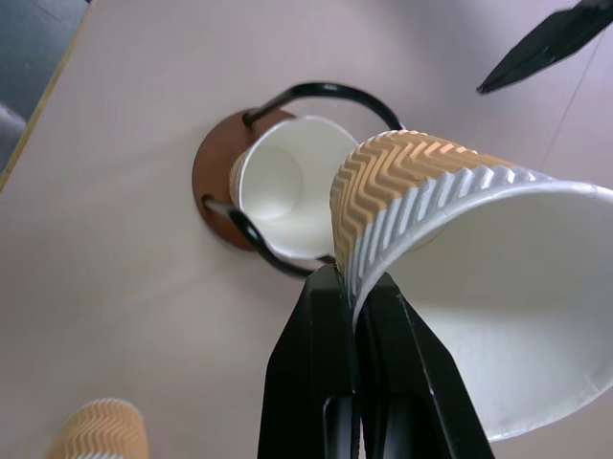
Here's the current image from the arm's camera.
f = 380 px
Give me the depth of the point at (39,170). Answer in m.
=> 0.238 metres
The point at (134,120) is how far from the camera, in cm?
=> 25.3 centimetres
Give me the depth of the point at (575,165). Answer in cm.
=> 43.5 centimetres
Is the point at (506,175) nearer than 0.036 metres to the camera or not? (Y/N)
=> N
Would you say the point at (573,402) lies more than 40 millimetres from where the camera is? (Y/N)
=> Y
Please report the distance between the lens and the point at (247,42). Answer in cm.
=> 27.1 centimetres
